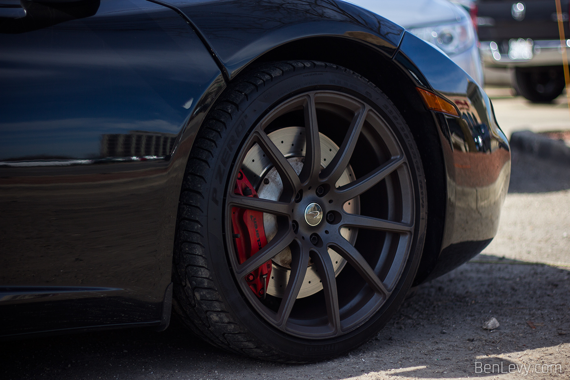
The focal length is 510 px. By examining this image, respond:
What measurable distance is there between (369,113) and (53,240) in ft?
3.52

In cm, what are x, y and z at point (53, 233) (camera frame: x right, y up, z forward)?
(-57, -11, 127)

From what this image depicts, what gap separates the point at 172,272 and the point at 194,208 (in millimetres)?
200

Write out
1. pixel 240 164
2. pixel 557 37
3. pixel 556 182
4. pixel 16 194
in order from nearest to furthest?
pixel 16 194
pixel 240 164
pixel 556 182
pixel 557 37

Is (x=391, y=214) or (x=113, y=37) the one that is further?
(x=391, y=214)

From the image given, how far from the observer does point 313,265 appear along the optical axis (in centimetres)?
185

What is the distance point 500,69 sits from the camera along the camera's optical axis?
12.6 metres

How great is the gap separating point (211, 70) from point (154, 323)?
2.39 ft

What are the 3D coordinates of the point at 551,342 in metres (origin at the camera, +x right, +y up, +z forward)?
(0.96, -0.55, 1.85)

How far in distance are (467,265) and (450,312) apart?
2.53 feet

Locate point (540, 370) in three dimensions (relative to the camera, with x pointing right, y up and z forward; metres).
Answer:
(0.81, -0.57, 1.62)

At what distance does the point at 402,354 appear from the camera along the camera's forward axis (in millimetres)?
1765

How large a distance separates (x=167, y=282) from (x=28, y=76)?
0.64 metres

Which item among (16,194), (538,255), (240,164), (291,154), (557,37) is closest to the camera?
(16,194)

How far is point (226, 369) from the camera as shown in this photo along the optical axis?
163 cm

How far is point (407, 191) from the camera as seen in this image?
6.10 feet

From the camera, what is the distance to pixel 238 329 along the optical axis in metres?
1.51

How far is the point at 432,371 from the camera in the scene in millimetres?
1614

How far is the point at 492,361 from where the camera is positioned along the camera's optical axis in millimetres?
1695

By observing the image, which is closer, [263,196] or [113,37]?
[113,37]

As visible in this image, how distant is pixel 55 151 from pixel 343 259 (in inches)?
43.7

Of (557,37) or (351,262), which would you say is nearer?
(351,262)

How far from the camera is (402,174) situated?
185 centimetres
